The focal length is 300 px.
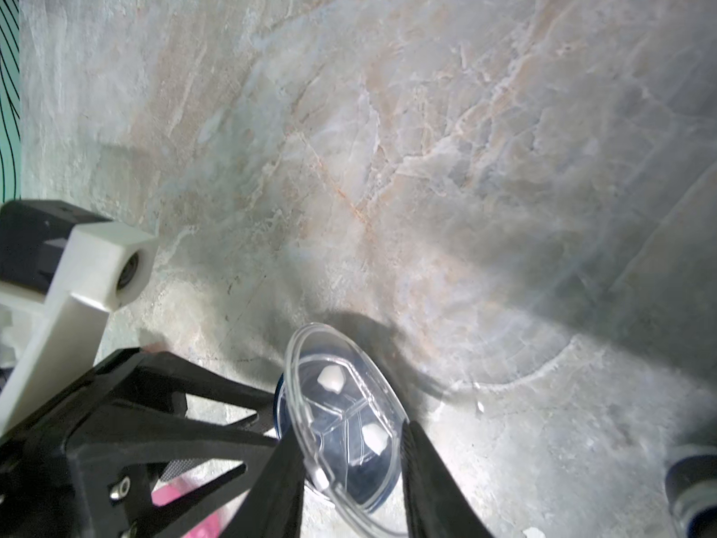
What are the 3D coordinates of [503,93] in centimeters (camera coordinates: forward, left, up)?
(12.6, -5.8, 6.7)

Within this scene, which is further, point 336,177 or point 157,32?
point 157,32

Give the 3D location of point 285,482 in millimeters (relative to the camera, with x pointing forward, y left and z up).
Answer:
(74, 18, -49)

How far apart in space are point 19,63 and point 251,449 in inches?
28.07

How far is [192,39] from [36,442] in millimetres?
256

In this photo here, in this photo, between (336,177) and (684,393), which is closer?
(684,393)

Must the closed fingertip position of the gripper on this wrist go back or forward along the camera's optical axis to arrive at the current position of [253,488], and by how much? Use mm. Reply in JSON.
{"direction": "back", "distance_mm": 23}

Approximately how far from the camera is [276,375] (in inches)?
7.67

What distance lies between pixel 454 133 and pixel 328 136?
0.225 ft

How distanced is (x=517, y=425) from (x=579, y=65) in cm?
13.1

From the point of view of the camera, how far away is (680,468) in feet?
0.33

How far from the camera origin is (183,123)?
0.24 meters

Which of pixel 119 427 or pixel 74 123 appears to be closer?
pixel 119 427

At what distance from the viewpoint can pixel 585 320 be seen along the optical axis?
0.12m

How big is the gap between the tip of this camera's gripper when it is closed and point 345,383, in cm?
5.9

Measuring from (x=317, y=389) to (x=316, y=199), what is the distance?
0.10m

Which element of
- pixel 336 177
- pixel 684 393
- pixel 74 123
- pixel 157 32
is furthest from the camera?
pixel 74 123

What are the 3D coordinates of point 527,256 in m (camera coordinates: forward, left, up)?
(0.124, -0.067, 0.005)

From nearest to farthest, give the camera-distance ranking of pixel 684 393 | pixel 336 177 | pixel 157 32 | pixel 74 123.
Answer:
pixel 684 393, pixel 336 177, pixel 157 32, pixel 74 123

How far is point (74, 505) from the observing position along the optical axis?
0.11 metres

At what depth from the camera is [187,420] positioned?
0.13 metres

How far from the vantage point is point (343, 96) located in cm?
16.2

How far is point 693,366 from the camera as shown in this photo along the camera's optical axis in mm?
103

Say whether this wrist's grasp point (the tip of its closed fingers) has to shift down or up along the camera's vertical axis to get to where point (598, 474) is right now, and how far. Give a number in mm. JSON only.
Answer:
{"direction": "down", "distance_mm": 21}

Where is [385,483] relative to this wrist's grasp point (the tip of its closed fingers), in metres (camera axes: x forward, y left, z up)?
(0.054, -0.017, -0.048)

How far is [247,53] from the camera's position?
0.646 feet

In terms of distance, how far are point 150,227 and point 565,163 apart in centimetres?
30.7
